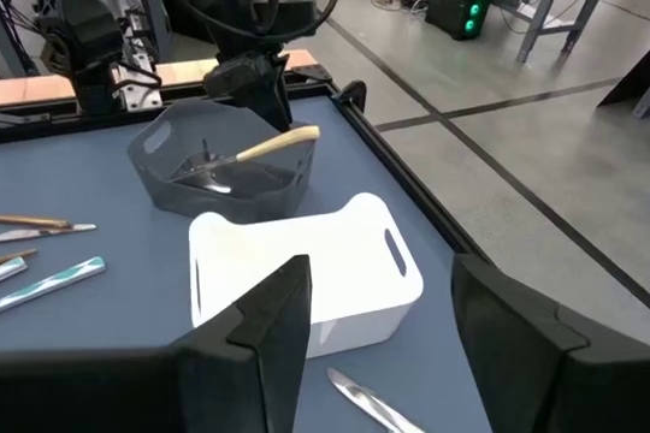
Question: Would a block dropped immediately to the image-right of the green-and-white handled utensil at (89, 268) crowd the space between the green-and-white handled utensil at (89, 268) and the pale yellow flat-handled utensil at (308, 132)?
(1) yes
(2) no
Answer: (1) yes

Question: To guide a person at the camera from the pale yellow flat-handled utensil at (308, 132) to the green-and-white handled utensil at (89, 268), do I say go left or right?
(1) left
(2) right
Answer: (1) left

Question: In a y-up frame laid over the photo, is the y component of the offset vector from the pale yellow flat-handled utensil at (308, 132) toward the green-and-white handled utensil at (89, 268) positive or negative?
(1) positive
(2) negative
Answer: (2) negative

